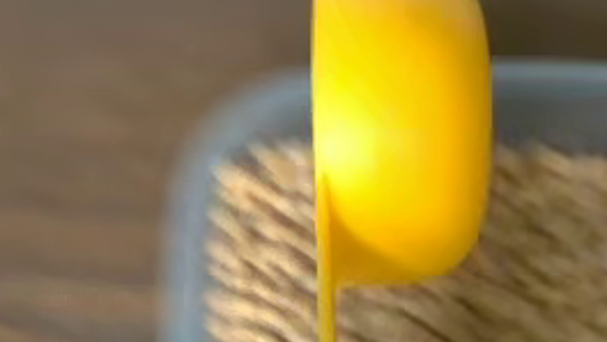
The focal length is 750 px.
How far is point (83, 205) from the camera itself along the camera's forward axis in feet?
0.905

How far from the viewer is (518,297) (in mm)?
211

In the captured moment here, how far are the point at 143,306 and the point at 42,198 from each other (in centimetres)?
5.7

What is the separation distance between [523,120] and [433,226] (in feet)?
0.349

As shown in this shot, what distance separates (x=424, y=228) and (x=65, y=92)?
0.689 ft

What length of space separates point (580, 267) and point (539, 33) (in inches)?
4.37

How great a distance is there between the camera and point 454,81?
0.394 ft

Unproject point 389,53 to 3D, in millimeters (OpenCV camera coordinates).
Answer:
(14, -18, 120)

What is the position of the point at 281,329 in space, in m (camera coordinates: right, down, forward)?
(-0.006, 0.042, 0.196)

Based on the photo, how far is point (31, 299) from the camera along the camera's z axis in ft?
0.866

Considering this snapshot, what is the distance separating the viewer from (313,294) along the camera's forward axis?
20.2cm

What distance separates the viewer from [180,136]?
0.284 metres

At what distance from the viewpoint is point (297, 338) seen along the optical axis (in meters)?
0.196

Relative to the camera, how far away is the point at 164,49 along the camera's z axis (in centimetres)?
29.7

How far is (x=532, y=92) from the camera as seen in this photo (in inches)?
8.07

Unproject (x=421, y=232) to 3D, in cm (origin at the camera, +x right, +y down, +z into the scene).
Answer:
(1.9, 1.0, 11.9)

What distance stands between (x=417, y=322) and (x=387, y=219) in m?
0.096
